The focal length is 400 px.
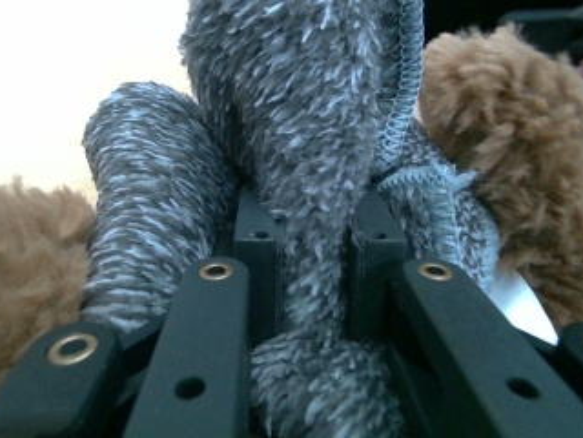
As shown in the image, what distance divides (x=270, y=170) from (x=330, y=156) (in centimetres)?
1.5

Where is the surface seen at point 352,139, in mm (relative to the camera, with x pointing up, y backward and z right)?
(18, -91, 14)

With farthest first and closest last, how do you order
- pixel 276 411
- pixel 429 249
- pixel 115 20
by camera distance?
pixel 115 20 → pixel 429 249 → pixel 276 411

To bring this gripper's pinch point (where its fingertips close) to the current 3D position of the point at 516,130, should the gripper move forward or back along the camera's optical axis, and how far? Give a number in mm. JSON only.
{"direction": "forward", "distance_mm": 31}

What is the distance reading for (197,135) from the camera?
0.123 metres

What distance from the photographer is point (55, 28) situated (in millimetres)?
299

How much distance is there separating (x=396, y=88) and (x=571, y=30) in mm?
161

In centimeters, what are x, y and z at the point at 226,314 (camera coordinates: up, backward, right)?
(-1.6, -6.4, -1.1)

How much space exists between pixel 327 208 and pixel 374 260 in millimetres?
16

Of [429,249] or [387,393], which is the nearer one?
[387,393]

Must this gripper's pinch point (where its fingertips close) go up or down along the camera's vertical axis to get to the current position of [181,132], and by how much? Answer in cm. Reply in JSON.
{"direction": "up", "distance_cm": 2.2}

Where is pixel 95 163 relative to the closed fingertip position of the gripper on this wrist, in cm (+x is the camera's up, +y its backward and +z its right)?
(1.2, -1.0, -6.1)

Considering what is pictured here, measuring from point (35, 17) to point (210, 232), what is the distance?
30.5 centimetres

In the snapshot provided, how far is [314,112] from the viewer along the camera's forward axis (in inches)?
3.53

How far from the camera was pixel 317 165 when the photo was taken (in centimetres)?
9.0

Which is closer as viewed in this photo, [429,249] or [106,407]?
[106,407]

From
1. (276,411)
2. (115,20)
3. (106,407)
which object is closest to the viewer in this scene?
(106,407)

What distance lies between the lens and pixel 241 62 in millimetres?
93

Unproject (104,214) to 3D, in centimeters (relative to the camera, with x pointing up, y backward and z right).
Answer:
(0.1, -10.2, -4.9)

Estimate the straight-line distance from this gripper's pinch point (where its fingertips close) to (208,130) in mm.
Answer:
40

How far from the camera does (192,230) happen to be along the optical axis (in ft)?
0.341

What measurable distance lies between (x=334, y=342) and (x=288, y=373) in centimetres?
1.2

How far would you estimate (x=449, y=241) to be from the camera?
0.108 meters

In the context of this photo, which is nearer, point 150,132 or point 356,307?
point 356,307

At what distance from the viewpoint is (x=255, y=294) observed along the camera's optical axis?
3.34 inches

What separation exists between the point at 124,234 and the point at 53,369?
47mm

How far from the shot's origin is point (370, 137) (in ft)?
0.307
